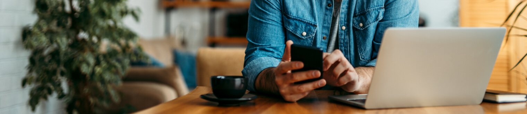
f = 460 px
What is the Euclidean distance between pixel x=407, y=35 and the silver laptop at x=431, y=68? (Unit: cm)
approximately 12.7 centimeters
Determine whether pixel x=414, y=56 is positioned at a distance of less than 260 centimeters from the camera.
yes
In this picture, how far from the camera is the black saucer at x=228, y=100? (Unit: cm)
approximately 112.2 centimeters
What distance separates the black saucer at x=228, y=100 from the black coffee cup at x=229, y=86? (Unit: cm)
approximately 3.7 centimeters
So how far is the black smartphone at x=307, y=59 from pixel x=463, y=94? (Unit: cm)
approximately 41.4 centimeters
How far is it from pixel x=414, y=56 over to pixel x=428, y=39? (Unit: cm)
approximately 5.0 centimeters
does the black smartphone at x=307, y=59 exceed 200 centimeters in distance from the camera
no
